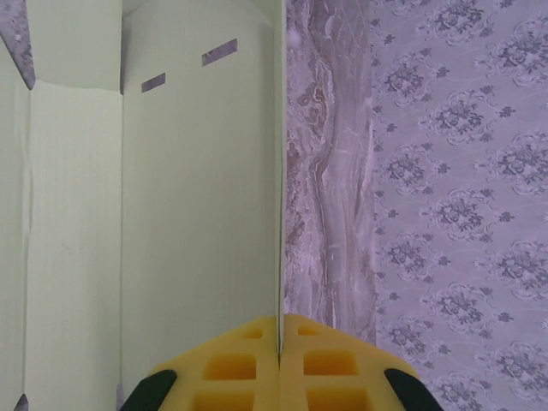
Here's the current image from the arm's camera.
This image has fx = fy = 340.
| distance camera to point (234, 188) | 5.1 inches |
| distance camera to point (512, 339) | 14.9 inches |
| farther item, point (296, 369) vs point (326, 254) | Point (326, 254) |
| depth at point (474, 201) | 15.4 inches |
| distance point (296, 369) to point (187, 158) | 4.1 inches |
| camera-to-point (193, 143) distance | 5.6 inches |
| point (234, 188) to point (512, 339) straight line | 16.3 inches |
